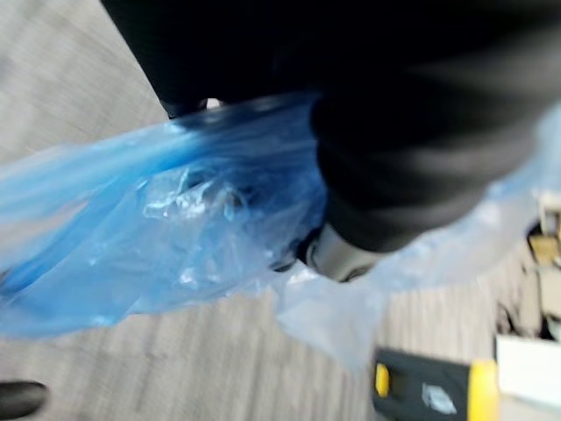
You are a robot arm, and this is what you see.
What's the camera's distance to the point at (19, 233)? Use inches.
Its depth is about 3.3 in.
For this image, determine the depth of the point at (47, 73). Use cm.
The depth is 54.7 cm.
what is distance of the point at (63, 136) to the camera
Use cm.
It's 56.1 cm away.
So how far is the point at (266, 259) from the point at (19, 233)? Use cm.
They're about 9.0 cm apart.
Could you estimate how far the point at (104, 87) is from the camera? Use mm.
618 mm or so.
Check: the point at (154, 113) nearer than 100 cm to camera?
yep
